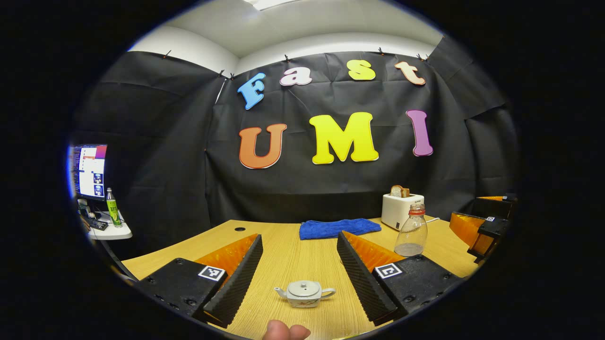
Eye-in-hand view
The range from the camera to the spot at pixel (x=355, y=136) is 72.0 cm.
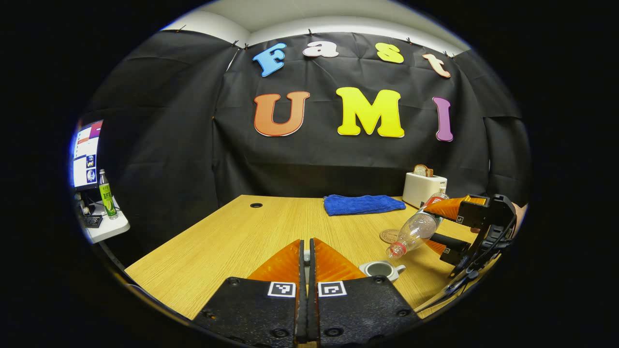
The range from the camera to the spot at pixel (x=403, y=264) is 23.7 cm.
